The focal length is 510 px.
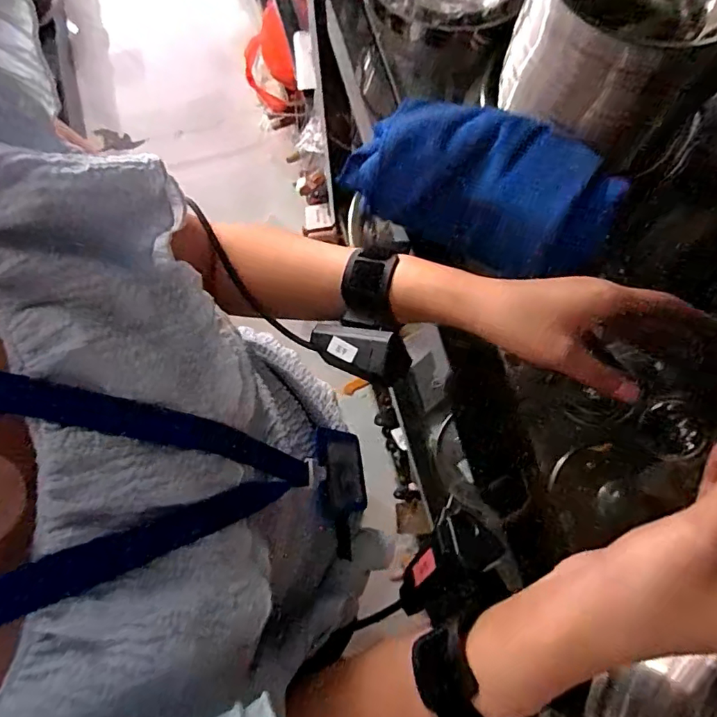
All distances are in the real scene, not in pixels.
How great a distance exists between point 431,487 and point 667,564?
61.3 centimetres

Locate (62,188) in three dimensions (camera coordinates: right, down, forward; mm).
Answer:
(-107, -62, 182)

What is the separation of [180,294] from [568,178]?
26.8 cm

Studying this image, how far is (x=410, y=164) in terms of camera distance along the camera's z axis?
1.211 feet

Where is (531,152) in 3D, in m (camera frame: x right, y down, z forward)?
(0.117, -0.139, 0.338)

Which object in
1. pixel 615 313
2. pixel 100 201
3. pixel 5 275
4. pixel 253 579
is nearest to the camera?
pixel 5 275

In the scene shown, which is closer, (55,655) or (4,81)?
(55,655)

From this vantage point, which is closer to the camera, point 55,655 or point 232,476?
point 55,655

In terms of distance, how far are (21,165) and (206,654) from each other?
0.194 m

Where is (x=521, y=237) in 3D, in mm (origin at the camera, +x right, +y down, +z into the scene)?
(126, -94, 388)

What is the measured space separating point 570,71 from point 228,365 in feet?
0.919

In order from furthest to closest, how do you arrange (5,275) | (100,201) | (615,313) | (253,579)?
(615,313)
(253,579)
(100,201)
(5,275)

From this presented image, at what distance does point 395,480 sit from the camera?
4.127 feet

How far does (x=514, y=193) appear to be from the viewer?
360 millimetres

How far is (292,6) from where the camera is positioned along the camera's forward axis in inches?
39.64

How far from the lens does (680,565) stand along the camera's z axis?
0.638ft

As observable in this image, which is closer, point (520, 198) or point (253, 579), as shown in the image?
point (253, 579)

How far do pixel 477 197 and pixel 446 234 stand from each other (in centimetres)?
4.3

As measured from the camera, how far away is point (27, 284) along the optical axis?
0.184 m

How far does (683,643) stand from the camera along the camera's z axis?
197 mm

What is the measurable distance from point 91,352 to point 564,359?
0.248m

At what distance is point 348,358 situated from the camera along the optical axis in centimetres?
34.1

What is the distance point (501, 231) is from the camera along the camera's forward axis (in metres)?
0.388
